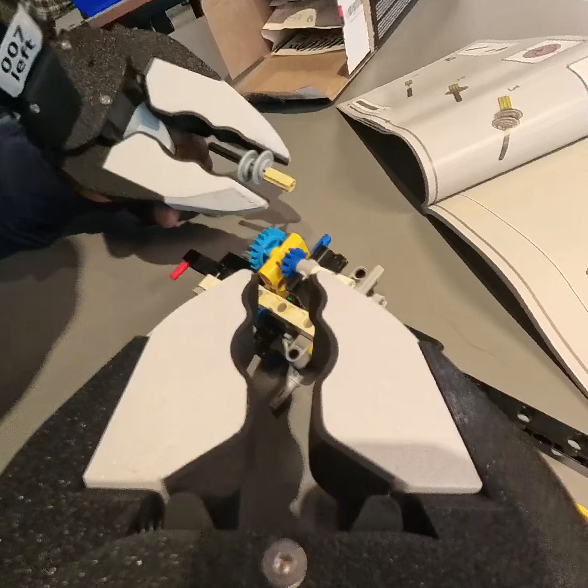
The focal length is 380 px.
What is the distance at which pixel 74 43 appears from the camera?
0.212m

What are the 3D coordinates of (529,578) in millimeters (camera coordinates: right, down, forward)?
(33, 39, 53)

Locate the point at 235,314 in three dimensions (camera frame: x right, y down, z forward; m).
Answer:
(-0.016, 0.006, 0.102)

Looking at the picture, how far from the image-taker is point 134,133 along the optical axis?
20.8cm

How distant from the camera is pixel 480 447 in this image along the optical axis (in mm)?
71

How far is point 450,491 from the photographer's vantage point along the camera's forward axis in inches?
2.50

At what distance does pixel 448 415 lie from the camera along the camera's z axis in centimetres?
7.6

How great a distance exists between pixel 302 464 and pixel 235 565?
0.402 ft

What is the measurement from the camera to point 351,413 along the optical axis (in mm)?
76

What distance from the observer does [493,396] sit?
14.6 centimetres

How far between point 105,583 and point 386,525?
3.9cm

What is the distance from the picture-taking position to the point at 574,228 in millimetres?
174

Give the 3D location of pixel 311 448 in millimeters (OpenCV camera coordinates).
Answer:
(4, 32, 79)

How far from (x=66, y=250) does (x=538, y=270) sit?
34.0 centimetres

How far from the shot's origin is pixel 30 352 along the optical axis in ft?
0.849
